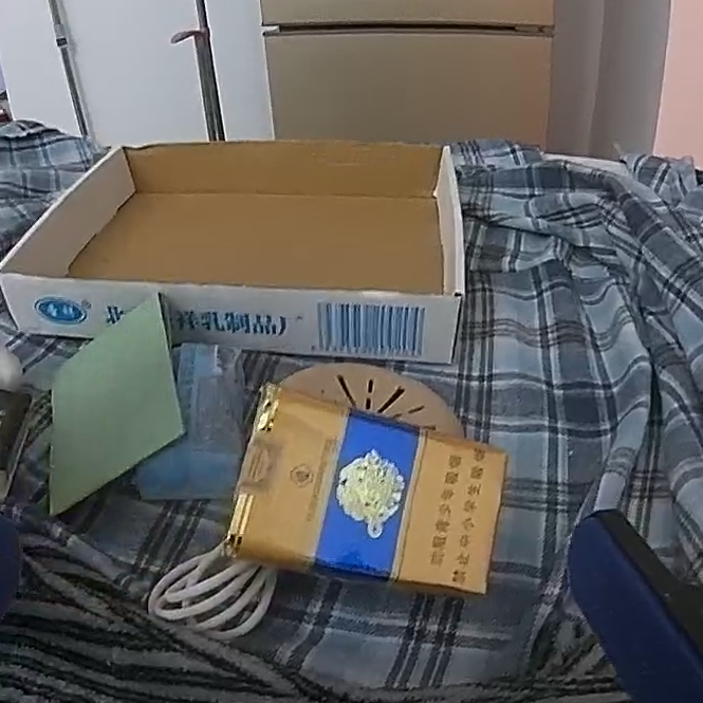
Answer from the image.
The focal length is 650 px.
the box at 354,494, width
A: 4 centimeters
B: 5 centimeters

B: 5 centimeters

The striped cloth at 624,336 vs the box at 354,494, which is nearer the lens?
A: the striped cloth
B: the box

B: the box

